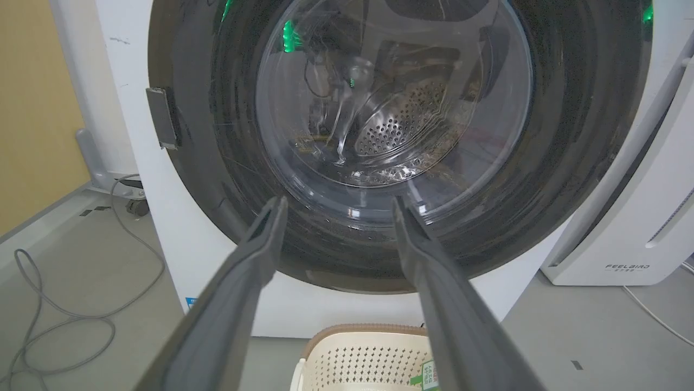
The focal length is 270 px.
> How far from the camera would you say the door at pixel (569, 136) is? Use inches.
10.9 in
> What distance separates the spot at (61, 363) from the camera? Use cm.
46.4 cm
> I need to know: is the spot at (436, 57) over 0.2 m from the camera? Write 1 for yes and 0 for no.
1
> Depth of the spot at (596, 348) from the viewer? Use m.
0.579 m
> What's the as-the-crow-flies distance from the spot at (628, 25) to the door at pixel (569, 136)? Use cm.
10.9 cm
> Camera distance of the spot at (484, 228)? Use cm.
34.3 cm
